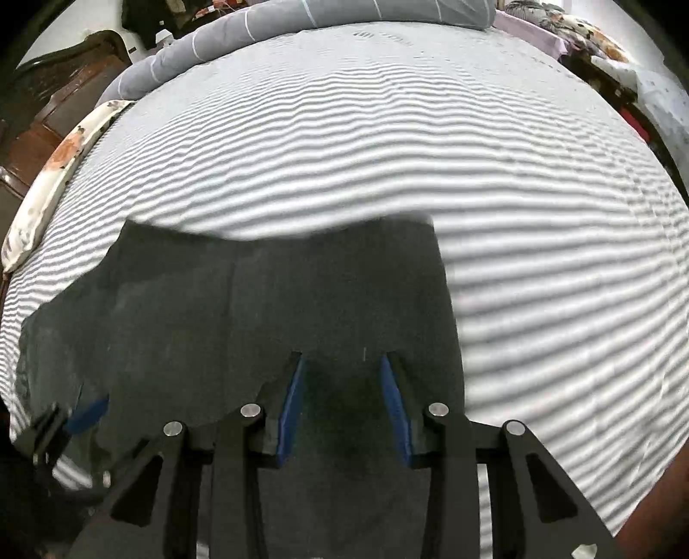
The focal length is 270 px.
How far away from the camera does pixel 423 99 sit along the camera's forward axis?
0.751 feet

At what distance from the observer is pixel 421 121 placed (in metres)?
0.210

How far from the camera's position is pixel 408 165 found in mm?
187

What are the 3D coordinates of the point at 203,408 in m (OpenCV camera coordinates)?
(-0.086, 0.071, 0.135)

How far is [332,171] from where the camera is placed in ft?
0.637

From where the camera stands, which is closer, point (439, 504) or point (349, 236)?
point (439, 504)

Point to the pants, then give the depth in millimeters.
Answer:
[267, 310], 154 millimeters

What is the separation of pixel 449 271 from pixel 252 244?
0.133 meters

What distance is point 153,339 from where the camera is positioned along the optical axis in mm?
158

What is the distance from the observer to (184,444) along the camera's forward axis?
0.197 ft

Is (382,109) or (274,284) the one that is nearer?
(274,284)

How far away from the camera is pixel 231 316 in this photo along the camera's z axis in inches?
6.14

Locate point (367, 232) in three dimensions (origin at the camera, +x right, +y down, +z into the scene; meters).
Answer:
(0.015, -0.037, 0.163)

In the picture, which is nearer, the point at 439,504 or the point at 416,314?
the point at 439,504

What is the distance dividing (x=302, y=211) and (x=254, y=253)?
46 millimetres

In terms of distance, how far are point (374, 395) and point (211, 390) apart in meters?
0.097

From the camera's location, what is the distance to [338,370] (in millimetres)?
135

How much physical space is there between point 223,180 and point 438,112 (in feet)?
0.740
